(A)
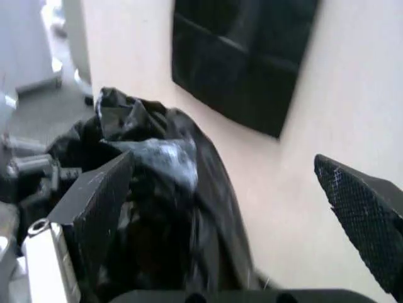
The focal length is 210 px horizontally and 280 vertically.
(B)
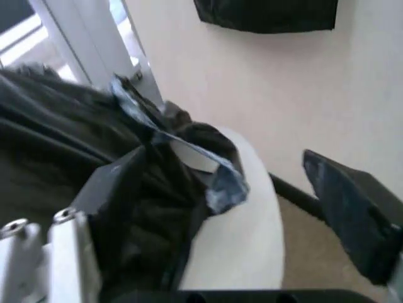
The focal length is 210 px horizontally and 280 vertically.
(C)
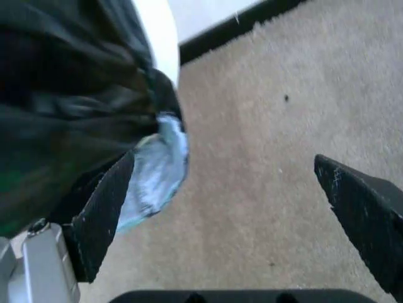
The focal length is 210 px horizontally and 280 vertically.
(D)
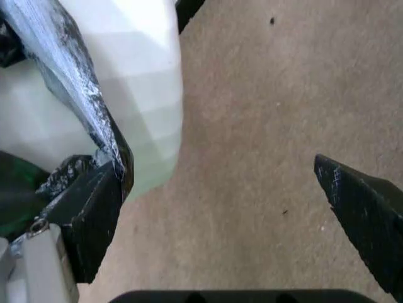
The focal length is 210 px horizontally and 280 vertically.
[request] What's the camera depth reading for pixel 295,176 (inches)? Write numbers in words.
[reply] thirteen inches
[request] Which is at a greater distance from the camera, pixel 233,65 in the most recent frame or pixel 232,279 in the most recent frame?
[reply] pixel 233,65 in the most recent frame
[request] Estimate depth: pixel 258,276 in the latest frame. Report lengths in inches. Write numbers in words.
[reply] thirteen inches
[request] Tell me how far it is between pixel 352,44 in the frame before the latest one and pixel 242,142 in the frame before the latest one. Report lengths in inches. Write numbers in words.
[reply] eleven inches
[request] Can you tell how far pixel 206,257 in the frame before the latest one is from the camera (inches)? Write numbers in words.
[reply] sixteen inches
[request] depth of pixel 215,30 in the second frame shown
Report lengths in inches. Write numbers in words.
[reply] nineteen inches
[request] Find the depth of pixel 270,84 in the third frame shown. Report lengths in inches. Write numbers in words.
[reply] nineteen inches
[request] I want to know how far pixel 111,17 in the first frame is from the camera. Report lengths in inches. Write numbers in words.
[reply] twenty-four inches
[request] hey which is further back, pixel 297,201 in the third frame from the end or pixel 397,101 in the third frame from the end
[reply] pixel 297,201 in the third frame from the end
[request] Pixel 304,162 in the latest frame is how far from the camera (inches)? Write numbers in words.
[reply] twelve inches
